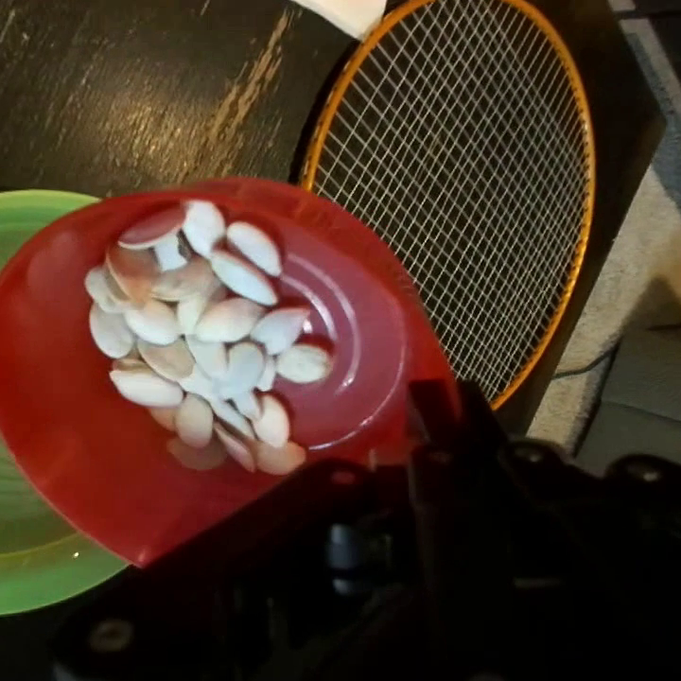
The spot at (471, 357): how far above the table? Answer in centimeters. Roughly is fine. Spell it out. zero centimetres
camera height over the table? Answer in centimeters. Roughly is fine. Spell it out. thirty centimetres
